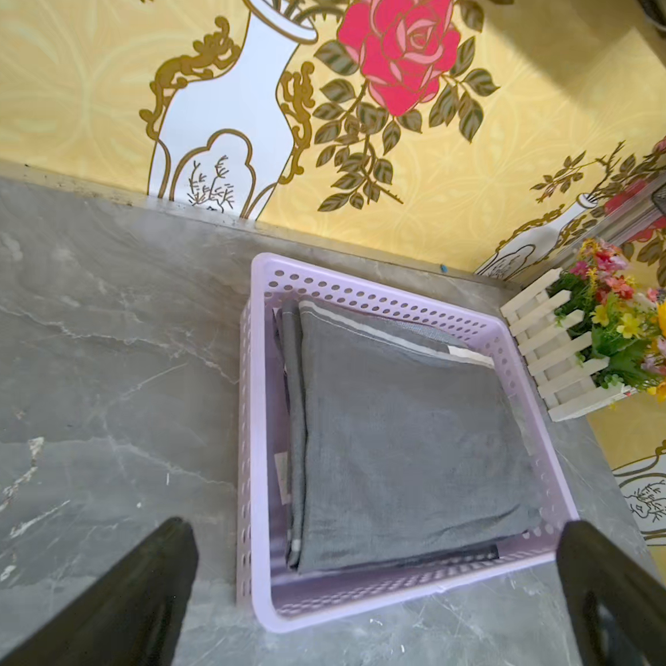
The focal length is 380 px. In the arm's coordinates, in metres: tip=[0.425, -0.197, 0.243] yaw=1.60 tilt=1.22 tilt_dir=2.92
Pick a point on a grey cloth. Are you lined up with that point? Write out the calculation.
Grey cloth: at (415, 481)
Where the gripper would land if lowered vertically: (173, 609)
Error right in the image ~ 0.156 m
Error up in the image ~ 0.084 m
Image right, in the arm's axes = (cos(yaw), sin(yaw)) = (cos(1.60), sin(1.60)) = (-0.029, 1.000)
Image up, in the arm's axes = (-sin(yaw), cos(yaw)) = (-1.000, -0.029)
Move = error right * image right + error up * image up = 0.156 * (-0.029, 1.000) + 0.084 * (-1.000, -0.029) = (-0.089, 0.154) m
New position = tip + move = (0.425, -0.197) + (-0.089, 0.154) = (0.336, -0.043) m
Length of the move = sqrt((-0.089)**2 + 0.154**2) = 0.178 m
Lined up (within 0.02 m)? 0.178 >= 0.02, so no
